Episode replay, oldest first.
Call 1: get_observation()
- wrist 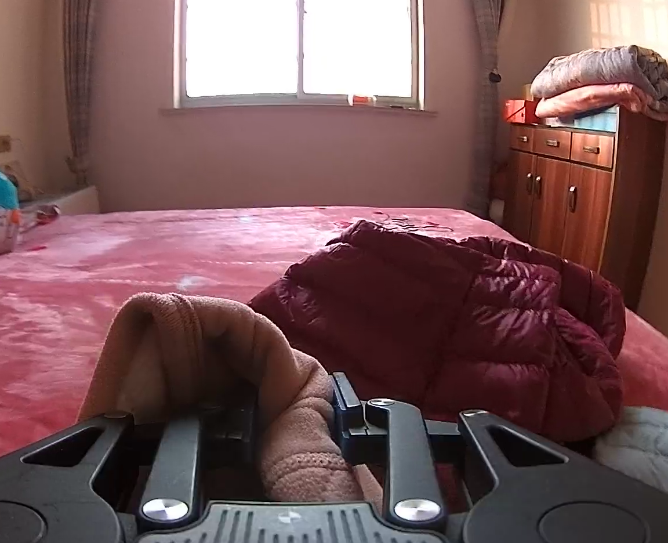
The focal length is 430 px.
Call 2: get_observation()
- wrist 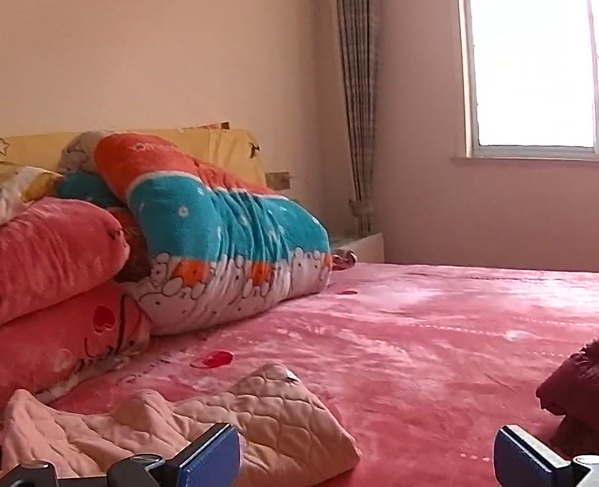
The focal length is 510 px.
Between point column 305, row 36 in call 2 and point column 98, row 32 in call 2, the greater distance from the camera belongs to point column 305, row 36 in call 2.
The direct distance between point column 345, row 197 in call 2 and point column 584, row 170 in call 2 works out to forty-eight inches.
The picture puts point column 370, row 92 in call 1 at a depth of eighty-one inches.
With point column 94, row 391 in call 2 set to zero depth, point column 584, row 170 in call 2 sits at fifty-two inches.
